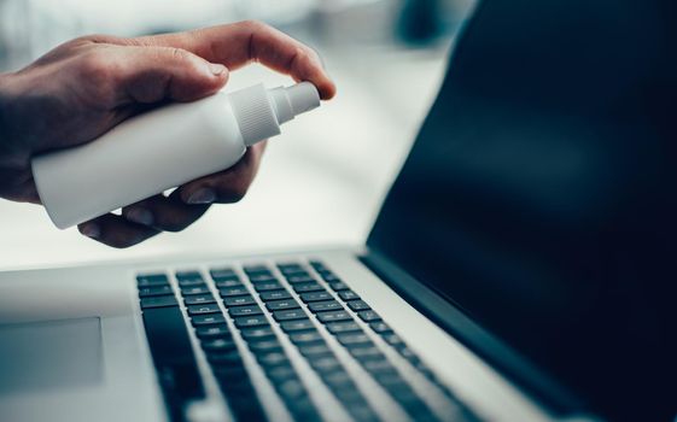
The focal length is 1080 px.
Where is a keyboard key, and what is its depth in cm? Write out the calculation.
Position in the image: (173, 353)
Endpoints: (157, 308), (188, 400)
Apparent size = √((188 − 157)² + (400 − 308)²) = 97 px
Real size ≈ 4.6 cm
Depth = focal length × real size ÷ apparent size = 1080 × 4.6 ÷ 97 = 51.2 cm
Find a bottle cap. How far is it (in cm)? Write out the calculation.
Position in the image: (270, 109)
Endpoints: (238, 119), (317, 92)
Apparent size = √((317 − 238)² + (119 − 92)²) = 83 px
Real size ≈ 4.4 cm
Depth = focal length × real size ÷ apparent size = 1080 × 4.4 ÷ 83 = 57.3 cm
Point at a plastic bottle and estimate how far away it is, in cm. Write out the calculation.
Position in the image: (163, 150)
Endpoints: (40, 198), (315, 92)
Apparent size = √((315 − 40)² + (198 − 92)²) = 295 px
Real size ≈ 15.1 cm
Depth = focal length × real size ÷ apparent size = 1080 × 15.1 ÷ 295 = 55.3 cm
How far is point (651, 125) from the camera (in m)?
0.502
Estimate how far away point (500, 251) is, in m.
0.570
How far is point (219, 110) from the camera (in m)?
0.553
